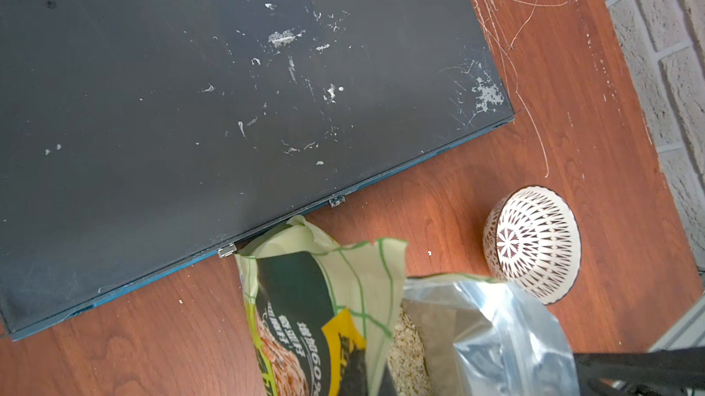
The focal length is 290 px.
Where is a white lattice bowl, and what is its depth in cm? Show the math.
Position in the image: (530, 235)
Edges: (489, 214), (579, 265)
Apparent size = √((579 − 489)² + (265 − 214)²) = 103 px
True size ≈ 11.3 cm
Depth = focal length × true size / apparent size = 290 × 11.3 / 103 = 31.8 cm
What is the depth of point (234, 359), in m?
0.25
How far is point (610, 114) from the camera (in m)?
0.46
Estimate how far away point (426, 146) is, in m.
0.29
